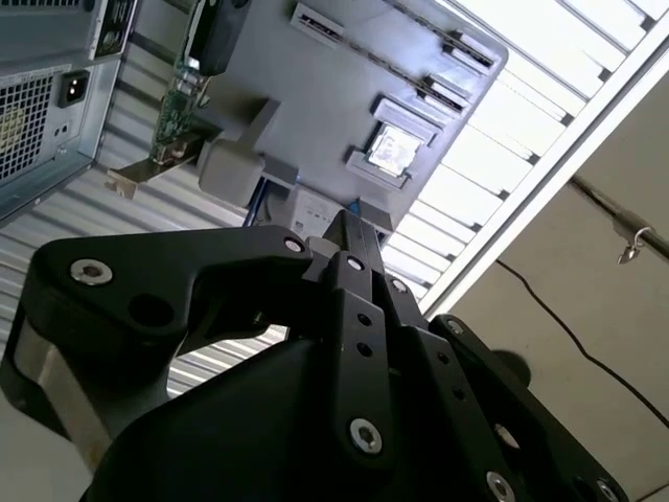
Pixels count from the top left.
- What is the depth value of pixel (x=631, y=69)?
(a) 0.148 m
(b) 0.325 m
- (b) 0.325 m
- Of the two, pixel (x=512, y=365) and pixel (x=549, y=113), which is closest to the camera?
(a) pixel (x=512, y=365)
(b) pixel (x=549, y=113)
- (b) pixel (x=549, y=113)
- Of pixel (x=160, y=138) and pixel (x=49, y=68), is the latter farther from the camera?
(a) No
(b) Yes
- (a) No
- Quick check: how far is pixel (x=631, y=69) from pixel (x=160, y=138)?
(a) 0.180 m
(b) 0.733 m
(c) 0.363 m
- (c) 0.363 m
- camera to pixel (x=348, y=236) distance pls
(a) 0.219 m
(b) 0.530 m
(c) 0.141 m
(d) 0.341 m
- (c) 0.141 m
